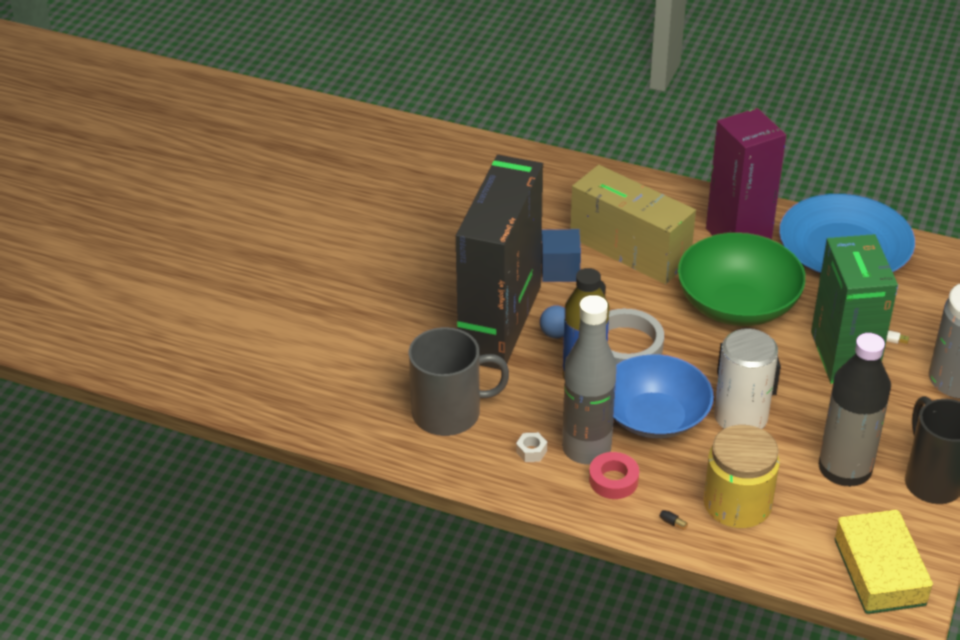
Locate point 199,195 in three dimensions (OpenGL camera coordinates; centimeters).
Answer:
(-40.4, 17.9, -240.5)

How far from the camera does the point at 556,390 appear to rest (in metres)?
2.103

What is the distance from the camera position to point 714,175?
2266 mm

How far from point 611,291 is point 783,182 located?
1.778 m

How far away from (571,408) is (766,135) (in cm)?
49.2

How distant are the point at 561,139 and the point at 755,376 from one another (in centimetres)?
213.9

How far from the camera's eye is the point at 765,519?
1.934m

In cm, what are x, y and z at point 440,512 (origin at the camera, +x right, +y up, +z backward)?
(-7.5, -36.5, -316.9)

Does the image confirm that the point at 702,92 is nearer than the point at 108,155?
No

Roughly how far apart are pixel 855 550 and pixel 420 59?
2.685 m

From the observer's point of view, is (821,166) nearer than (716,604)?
No

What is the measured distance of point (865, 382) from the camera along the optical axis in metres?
1.877

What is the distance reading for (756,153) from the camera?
7.163 feet

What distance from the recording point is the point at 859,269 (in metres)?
2.025

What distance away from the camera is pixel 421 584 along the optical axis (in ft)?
9.977

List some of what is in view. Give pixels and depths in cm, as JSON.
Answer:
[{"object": "box", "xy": [500, 256], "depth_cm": 200.3}]

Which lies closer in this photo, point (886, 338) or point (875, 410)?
point (875, 410)

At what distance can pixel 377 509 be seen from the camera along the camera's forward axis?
3.176 meters
